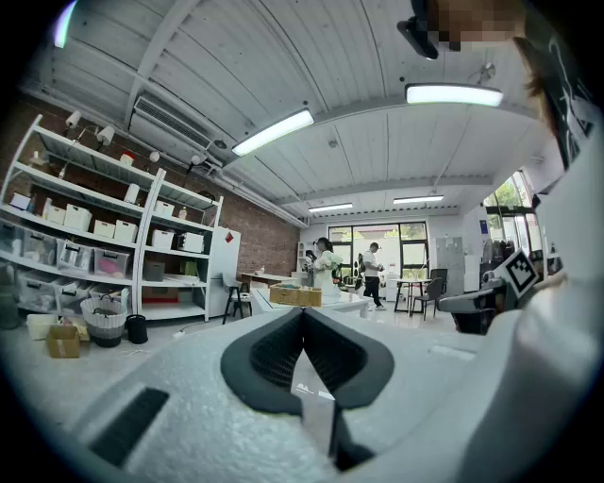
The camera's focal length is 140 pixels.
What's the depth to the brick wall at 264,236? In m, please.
The depth is 4.07m.
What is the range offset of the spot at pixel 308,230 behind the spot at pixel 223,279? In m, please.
by 3.73m
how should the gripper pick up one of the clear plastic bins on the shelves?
Grip it firmly by the rim and slide it out slowly, keeping it level so nothing spills.
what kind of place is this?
It's an indoor workshop or studio-like room with storage shelves, tables and ceiling lights.
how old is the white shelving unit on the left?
Can't tell from a photo.
